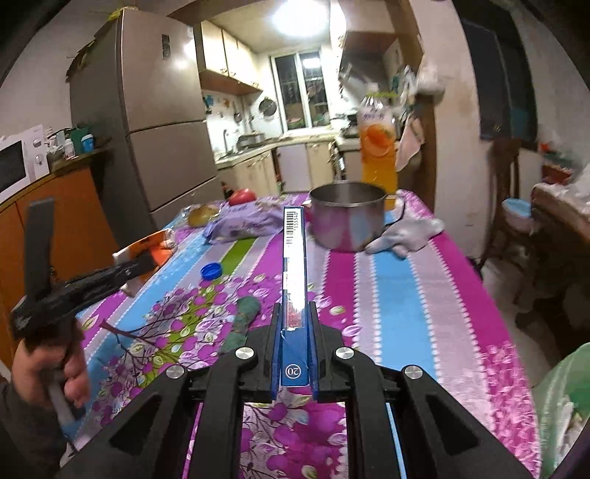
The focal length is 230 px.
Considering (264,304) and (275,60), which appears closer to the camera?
(264,304)

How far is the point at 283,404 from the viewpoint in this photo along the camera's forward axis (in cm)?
17.5

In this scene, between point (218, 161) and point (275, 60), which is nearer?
point (218, 161)

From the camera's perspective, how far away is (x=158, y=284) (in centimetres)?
37.5

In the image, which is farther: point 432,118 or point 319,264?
point 432,118

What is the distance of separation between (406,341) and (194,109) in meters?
1.30

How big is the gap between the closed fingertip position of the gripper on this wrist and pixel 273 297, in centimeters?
18.4

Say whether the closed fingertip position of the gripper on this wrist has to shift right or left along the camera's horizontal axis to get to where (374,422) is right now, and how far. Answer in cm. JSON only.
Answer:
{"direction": "right", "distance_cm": 1.9}

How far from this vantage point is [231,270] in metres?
0.38

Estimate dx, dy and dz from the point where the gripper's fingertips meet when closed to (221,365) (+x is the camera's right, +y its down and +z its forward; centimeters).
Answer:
(-2.5, 0.0, -6.5)

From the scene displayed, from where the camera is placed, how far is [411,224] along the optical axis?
0.34 m

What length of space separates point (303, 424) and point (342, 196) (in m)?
0.40

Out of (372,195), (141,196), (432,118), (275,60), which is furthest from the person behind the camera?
(275,60)

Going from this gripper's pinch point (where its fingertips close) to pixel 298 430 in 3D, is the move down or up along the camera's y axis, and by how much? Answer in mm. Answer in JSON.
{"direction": "down", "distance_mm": 118}

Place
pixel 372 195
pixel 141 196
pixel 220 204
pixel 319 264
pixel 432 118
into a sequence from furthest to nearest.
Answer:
1. pixel 432 118
2. pixel 141 196
3. pixel 220 204
4. pixel 372 195
5. pixel 319 264

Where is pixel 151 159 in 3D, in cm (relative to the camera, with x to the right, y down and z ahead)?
(-59.2, -38.0, 74.1)

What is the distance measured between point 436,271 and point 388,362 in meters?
0.17

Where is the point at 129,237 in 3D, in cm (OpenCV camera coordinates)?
(-79.7, -6.6, 88.5)

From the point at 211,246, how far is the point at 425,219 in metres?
0.43

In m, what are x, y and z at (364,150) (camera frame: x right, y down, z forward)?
(0.154, -0.222, 0.451)

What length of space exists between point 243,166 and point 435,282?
178.9 cm

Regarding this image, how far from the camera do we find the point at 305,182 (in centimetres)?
300.9

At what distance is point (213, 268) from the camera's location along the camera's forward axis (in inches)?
15.17

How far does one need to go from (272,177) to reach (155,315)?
2.45 meters

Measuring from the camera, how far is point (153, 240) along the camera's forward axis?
22.7 cm

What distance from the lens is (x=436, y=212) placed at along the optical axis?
49.23 inches

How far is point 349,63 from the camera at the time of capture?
1.50 metres
